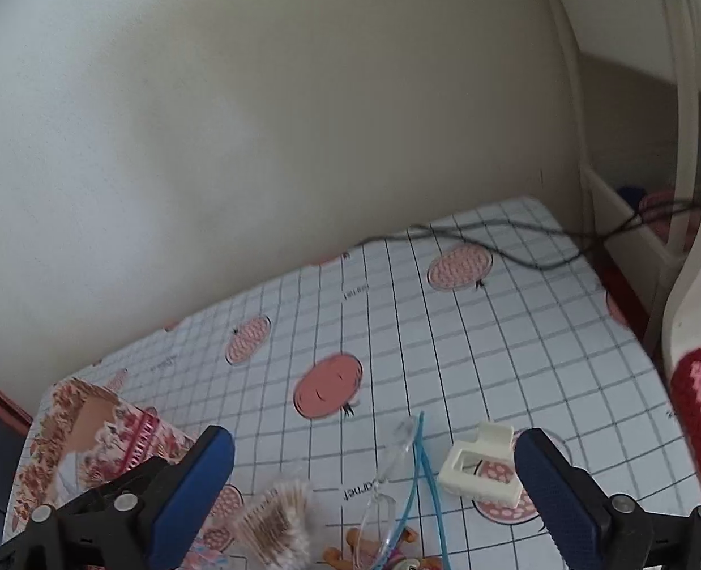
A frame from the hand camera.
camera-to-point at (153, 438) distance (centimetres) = 25.3
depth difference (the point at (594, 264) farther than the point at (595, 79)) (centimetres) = 16.0
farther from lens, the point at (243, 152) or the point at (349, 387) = point at (243, 152)
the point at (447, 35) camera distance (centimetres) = 30.9
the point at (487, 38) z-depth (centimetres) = 30.4
